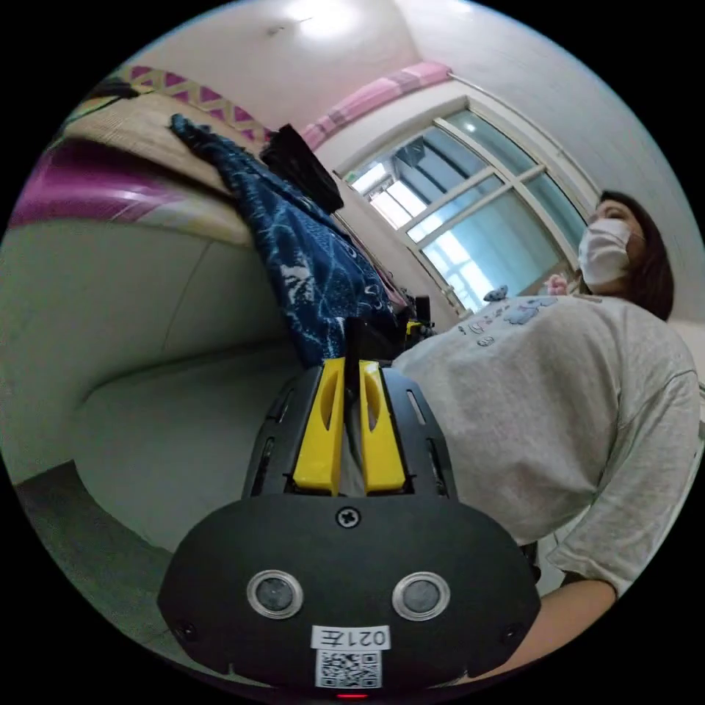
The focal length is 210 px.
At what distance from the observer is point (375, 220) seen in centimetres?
162.0

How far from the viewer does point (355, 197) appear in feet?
5.258
